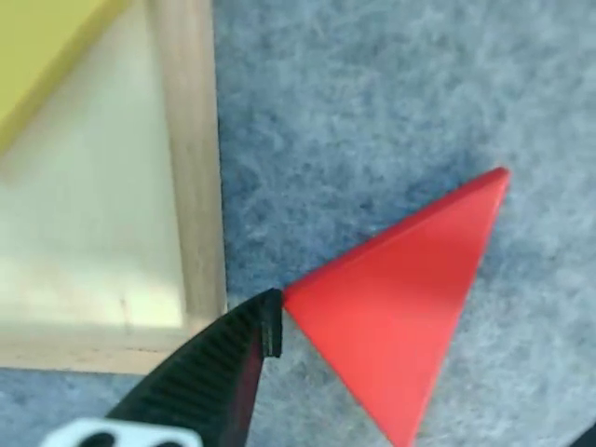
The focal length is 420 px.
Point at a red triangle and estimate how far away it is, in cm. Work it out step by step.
Position in the image: (379, 309)
Edge pixels: (330, 262), (460, 311)
Size in pixels = sqrt((460 - 330)^2 + (311 - 262)^2) = 139 px
Physical size ≈ 3.6 cm
Distance from the camera = focal length * physical size / size in pixels = 420 * 3.6 / 139 = 10.9 cm
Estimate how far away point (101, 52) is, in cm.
10.0
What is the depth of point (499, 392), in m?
0.136
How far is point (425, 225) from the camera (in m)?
0.101
